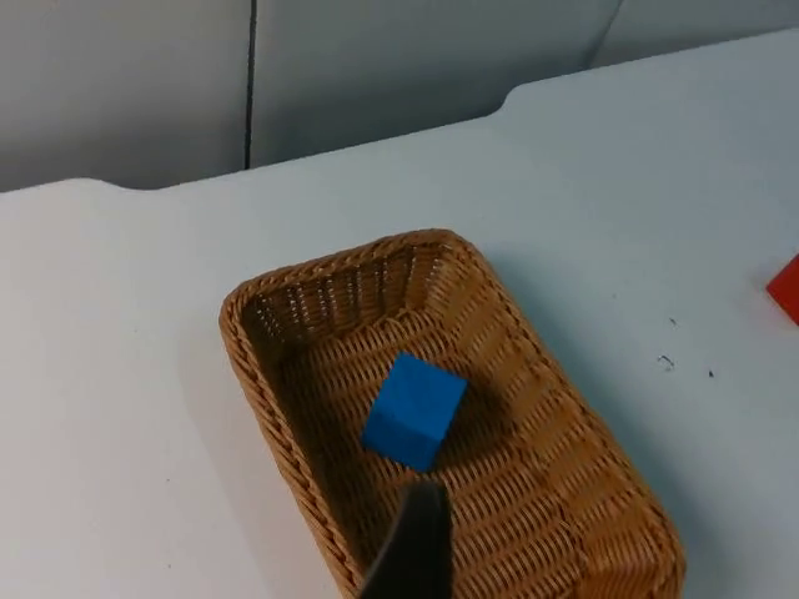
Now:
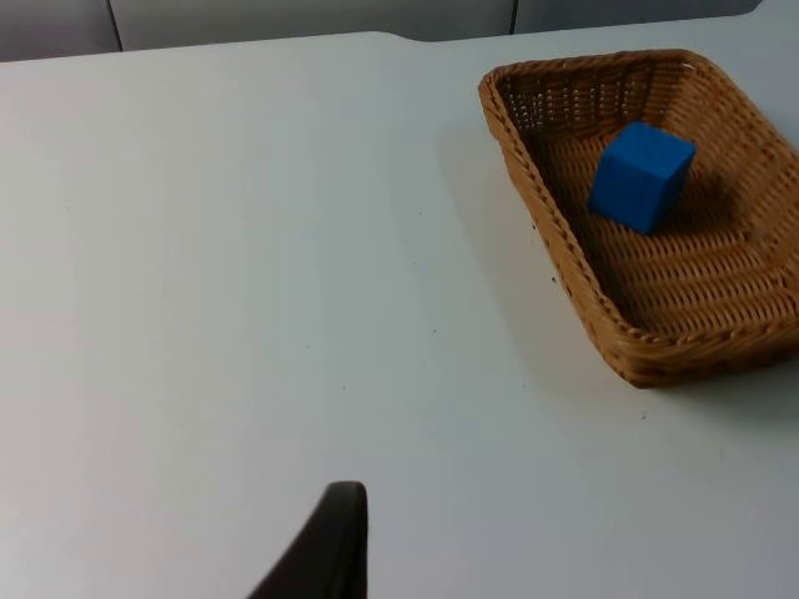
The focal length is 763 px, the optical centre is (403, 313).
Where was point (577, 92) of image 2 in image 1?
[333, 291]
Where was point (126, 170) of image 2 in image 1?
out of view
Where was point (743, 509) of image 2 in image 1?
out of view
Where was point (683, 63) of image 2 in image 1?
[442, 245]
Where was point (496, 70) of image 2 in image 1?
[238, 291]
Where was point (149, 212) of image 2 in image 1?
out of view
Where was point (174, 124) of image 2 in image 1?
out of view
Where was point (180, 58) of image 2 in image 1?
out of view
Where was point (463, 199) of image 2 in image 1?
[218, 444]
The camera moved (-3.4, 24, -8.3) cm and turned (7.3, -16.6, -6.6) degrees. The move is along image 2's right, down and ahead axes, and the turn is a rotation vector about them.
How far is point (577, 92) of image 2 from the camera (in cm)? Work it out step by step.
Same point in image 1: (333, 291)
Lens distortion: small
Corrected for the turn = (333, 291) rotated by (-7.3, 16.6, 6.6) degrees = (554, 394)
Parallax in y = 394 - 92 = 302 px
Pixels from centre = 394 - 313 = 81 px
Depth = (focal length * move down - pixels from centre * move ahead) / parallax = (763 * 24 - 81 * (-8.3)) / 302 = (18312 - (-672.3)) / 302 = 18984.3 / 302 = 62.9 cm
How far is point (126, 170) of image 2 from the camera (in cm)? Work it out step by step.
Same point in image 1: out of view, so can't triangulate
Depth by eye ~ 62.2 cm
